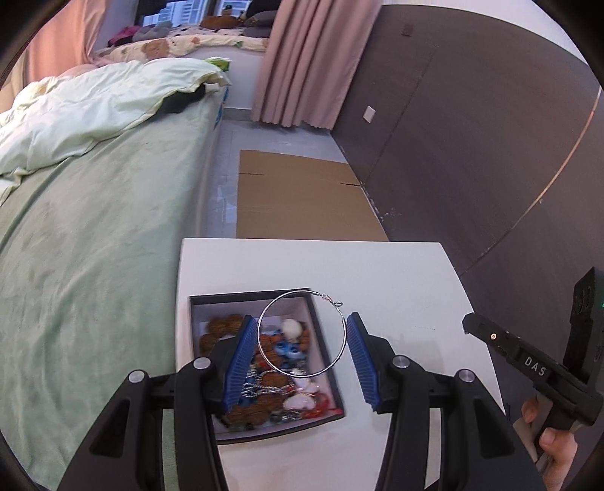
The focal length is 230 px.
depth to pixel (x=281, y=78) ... 114.6 cm
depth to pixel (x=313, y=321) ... 19.7 cm
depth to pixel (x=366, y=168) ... 124.3 cm
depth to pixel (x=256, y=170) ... 114.1 cm
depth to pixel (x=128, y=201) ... 27.8 cm
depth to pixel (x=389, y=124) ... 100.7 cm
